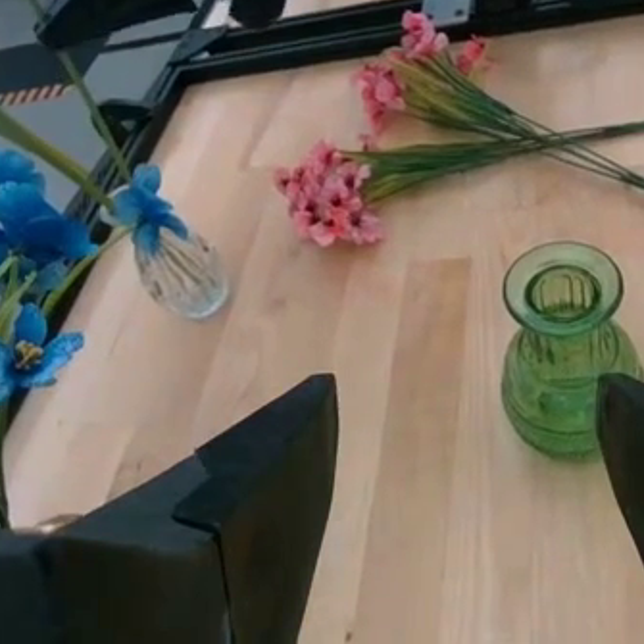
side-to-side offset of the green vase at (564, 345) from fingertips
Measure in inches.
2.3 in to the right

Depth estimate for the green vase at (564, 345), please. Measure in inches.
Around 11.1 in

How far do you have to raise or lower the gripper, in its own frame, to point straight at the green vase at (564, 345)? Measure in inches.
2.3 in down

